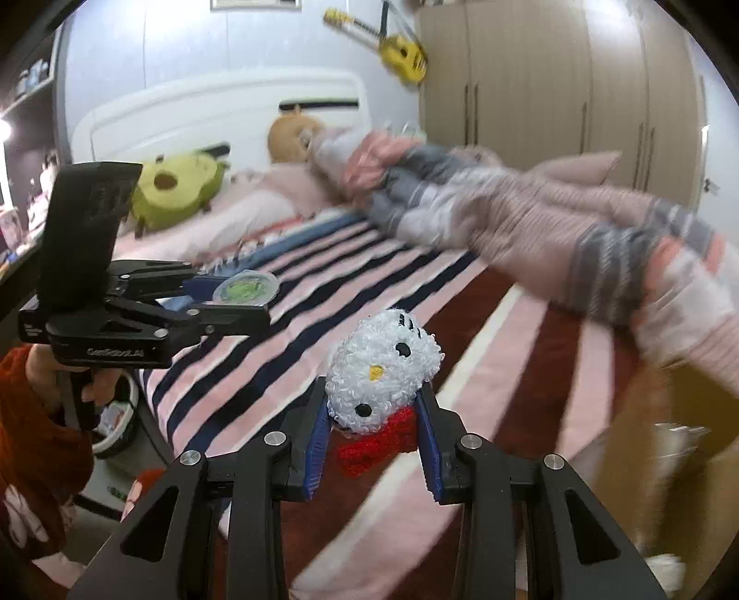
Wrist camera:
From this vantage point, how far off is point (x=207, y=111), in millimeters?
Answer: 734
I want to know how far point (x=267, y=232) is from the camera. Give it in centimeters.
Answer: 72.2
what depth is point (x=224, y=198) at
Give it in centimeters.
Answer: 77.8
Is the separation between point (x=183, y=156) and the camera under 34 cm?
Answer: no
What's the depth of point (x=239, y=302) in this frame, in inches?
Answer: 6.8
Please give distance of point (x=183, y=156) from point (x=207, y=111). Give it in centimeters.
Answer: 26.2
